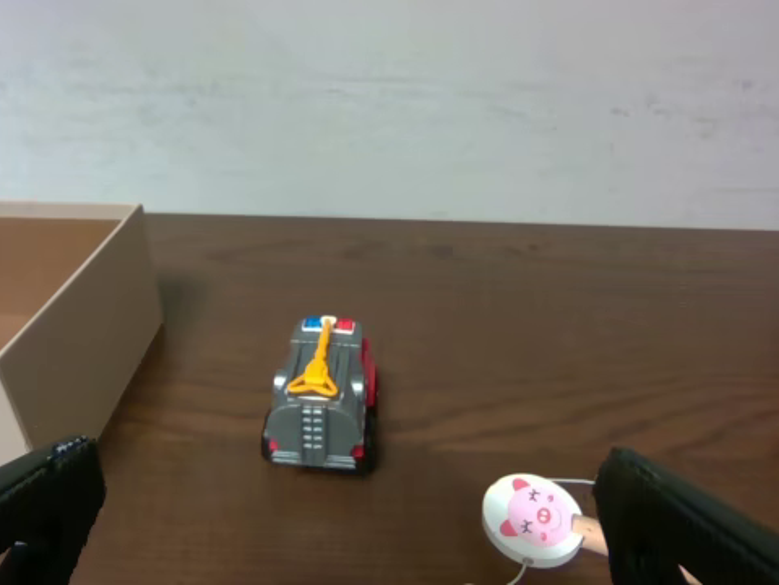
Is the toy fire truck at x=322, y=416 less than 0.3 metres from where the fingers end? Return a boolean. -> true
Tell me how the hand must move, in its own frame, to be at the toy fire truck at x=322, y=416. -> left: 0.013 metres, down: 0.104 metres, forward: 0.153 metres
